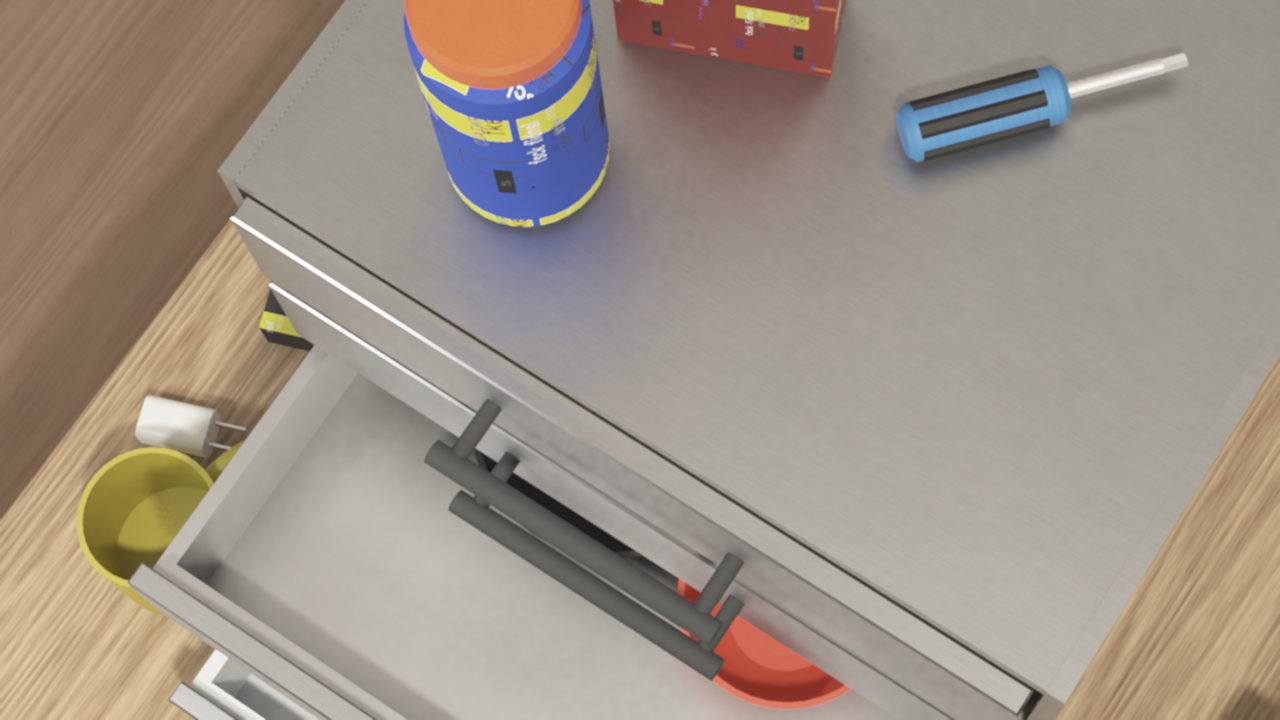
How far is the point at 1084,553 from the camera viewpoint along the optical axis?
921mm

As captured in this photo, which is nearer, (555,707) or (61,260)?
(555,707)

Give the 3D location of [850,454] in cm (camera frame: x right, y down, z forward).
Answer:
(8.1, 3.6, 93.6)

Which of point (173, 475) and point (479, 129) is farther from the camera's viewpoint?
point (173, 475)

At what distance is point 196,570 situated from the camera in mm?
1159

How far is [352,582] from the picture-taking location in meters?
1.18

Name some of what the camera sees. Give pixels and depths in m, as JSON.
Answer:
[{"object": "charger", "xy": [181, 426], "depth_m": 1.370}]

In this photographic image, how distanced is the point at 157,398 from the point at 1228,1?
2.178 ft

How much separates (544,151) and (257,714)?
489mm

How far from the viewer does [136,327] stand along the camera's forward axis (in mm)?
2231

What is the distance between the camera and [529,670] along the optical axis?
116.5 centimetres

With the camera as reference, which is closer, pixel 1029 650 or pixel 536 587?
pixel 1029 650

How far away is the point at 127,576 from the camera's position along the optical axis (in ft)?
4.48

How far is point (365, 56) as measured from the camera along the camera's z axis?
0.99m

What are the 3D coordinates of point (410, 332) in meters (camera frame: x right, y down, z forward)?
(-0.091, -0.011, 0.969)

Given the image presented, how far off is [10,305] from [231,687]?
101.6cm

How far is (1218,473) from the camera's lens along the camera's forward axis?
1.36 meters

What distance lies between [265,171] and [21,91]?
1405 millimetres
